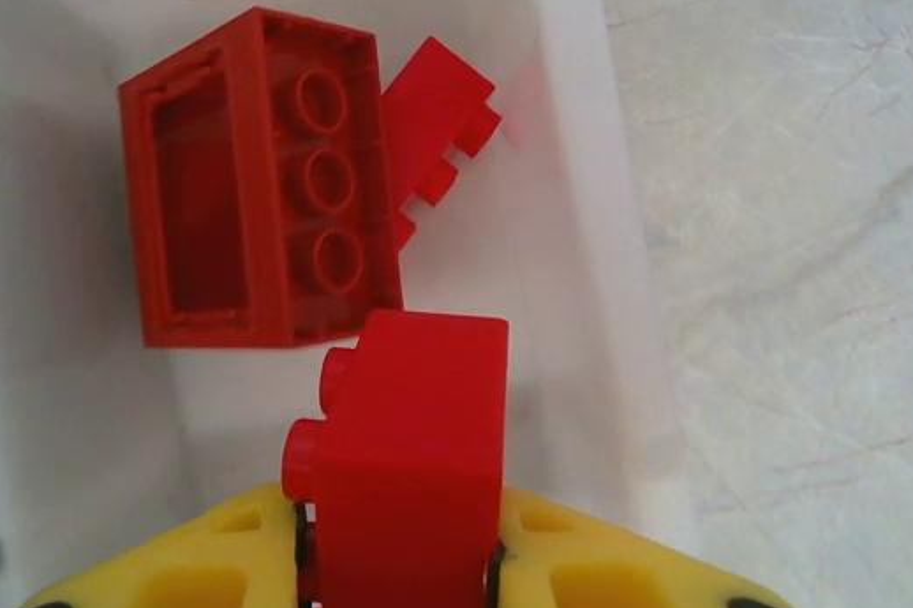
In this image, would the red lego at column 406, row 444 be right or left of the red studded plastic brick at column 261, row 212?

right

Imagine the robot picked up the red studded plastic brick at column 261, row 212 and placed it at the red lego at column 406, row 444. Would it have moved the object closer to the camera or farther from the camera?

closer

The red studded plastic brick at column 261, row 212 is the goal: which vertical direction on screen gets the red lego at column 406, row 444 there?

up

